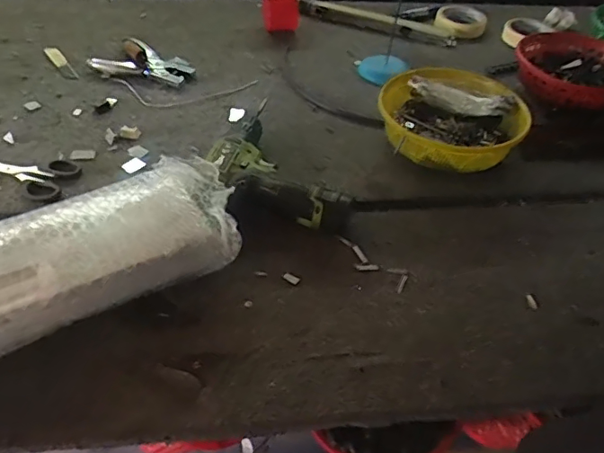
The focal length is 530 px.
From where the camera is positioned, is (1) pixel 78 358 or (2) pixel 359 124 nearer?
(1) pixel 78 358

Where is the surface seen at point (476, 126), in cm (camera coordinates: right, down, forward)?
(23.7, -13.6, 72.5)

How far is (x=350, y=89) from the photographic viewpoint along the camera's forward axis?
0.832m

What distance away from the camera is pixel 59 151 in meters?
0.677

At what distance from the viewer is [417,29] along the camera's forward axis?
97.2 centimetres

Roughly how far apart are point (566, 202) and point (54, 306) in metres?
0.587

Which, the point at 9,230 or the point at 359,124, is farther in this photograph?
the point at 359,124

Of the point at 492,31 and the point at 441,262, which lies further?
the point at 492,31

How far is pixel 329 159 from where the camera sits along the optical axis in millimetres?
714

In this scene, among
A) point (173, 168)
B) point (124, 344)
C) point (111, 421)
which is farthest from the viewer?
point (173, 168)

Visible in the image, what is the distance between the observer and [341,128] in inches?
29.66

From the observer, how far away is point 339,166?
703mm

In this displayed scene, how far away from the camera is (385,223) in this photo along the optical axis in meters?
0.633

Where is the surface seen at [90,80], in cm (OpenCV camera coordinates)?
(-31.7, -21.9, 80.1)

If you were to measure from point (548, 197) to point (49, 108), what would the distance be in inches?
26.85

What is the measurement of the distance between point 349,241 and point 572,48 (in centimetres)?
57.1

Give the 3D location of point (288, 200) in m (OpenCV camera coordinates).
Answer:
(-0.016, -0.029, 0.598)

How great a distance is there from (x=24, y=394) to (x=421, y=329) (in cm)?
36.6

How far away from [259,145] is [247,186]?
10.2 centimetres

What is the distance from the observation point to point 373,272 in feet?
1.903

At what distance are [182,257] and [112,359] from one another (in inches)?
4.48

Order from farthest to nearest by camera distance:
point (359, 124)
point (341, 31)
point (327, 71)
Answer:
point (341, 31) > point (327, 71) > point (359, 124)

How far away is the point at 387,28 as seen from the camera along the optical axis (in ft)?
3.242
